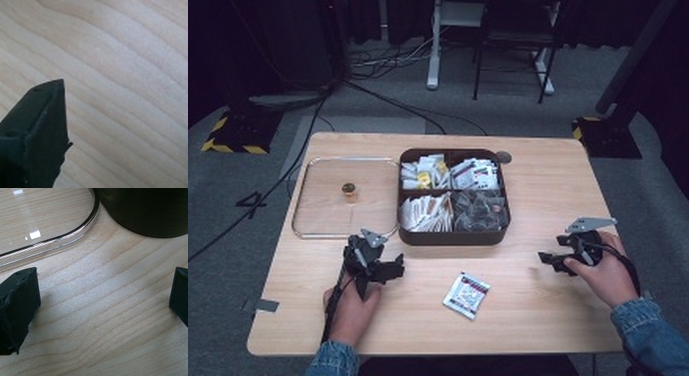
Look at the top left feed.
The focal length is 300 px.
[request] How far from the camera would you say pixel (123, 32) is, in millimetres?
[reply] Approximately 146 millimetres
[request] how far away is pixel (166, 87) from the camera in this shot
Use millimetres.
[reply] Approximately 133 millimetres
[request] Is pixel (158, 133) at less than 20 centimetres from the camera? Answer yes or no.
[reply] Yes
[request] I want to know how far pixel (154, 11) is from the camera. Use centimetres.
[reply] Approximately 14.8 centimetres
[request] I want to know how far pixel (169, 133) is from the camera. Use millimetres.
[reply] Approximately 126 millimetres
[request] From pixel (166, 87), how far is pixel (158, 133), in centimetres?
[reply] Approximately 2.1 centimetres
